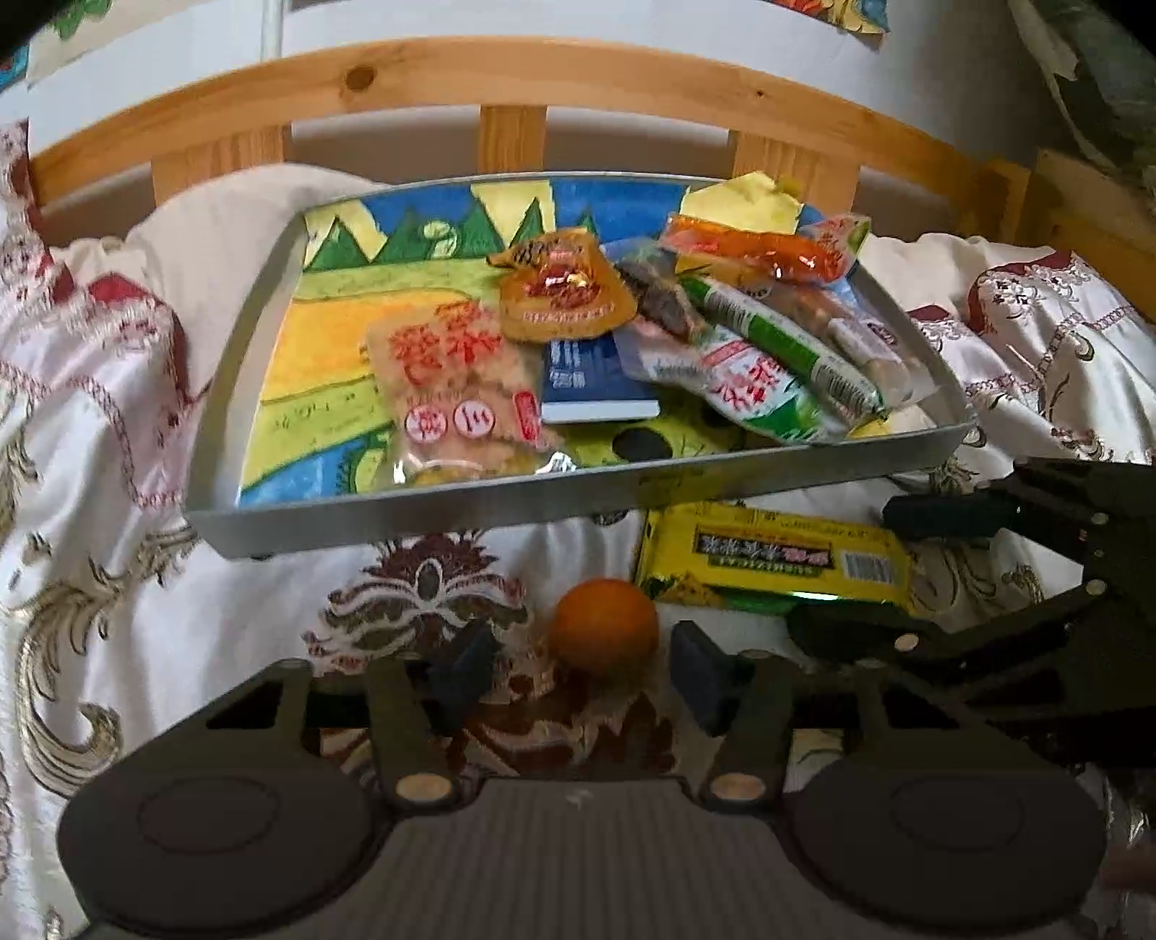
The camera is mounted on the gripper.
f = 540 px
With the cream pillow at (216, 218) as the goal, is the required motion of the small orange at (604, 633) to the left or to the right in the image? left
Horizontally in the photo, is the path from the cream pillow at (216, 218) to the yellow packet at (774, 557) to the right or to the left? right
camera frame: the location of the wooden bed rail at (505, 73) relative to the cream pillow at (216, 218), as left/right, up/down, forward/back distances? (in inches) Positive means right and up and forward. (7.5, 4.0, 0.7)
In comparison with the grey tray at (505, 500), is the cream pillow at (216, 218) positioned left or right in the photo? left
